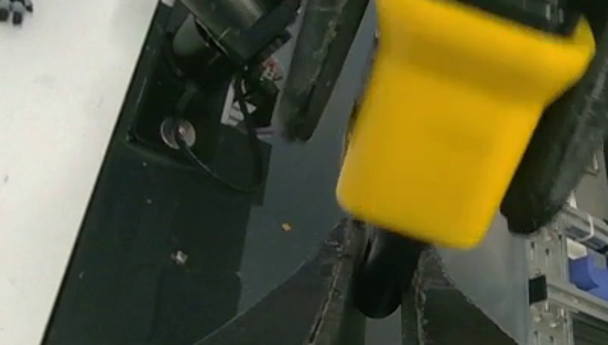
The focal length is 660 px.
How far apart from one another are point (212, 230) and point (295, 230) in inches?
3.28

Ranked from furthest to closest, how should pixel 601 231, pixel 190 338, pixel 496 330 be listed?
pixel 601 231, pixel 190 338, pixel 496 330

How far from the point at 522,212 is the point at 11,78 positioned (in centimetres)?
50.1

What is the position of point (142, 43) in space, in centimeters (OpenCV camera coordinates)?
(-13.7, -11.2, 59.6)

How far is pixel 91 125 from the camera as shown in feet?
1.790

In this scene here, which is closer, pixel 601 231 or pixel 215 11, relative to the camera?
pixel 215 11

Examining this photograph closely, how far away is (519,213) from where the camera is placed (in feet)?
0.308

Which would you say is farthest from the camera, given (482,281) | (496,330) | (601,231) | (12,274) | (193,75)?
(601,231)

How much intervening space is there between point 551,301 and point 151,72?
20.80 inches

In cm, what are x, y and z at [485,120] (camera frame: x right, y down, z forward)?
(2.4, -0.7, 8.3)

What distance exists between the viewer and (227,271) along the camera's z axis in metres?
0.562

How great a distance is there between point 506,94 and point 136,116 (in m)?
0.509

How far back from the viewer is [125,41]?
0.587 meters

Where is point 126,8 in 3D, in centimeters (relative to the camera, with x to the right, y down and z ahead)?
(-15.1, -14.3, 60.0)

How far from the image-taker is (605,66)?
83mm

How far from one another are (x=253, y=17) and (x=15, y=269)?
0.783ft

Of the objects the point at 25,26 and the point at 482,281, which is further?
the point at 482,281

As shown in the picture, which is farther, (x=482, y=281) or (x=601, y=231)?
(x=601, y=231)

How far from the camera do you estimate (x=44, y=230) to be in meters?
0.499

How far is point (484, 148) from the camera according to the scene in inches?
3.33

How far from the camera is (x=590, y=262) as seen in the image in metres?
0.853

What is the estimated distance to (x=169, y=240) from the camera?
544 millimetres

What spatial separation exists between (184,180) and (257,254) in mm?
89
